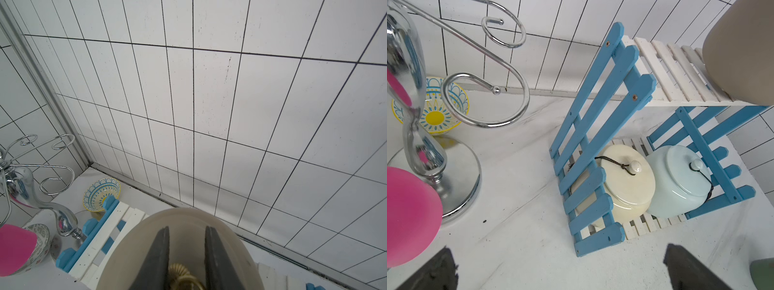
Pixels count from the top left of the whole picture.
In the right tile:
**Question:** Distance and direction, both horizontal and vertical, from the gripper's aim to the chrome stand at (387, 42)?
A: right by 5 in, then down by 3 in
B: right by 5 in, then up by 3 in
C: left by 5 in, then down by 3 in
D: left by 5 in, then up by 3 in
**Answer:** D

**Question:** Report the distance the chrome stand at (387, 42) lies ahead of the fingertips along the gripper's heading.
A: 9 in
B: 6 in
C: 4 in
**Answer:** C

